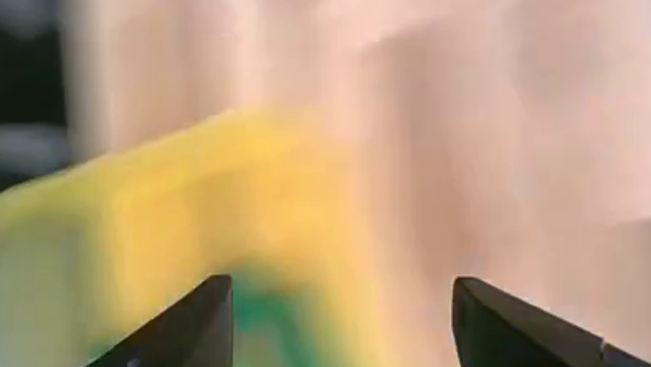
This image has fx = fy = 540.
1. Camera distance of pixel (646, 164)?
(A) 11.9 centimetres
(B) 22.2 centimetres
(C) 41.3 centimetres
B
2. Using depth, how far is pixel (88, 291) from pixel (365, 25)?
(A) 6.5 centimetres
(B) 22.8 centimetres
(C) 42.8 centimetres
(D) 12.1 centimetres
B
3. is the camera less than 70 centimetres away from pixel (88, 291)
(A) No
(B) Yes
B
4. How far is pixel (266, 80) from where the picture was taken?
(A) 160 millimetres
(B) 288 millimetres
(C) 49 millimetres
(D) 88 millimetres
B
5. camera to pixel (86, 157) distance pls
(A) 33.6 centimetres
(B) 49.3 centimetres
A
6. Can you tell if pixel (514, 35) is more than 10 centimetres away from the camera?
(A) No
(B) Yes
B
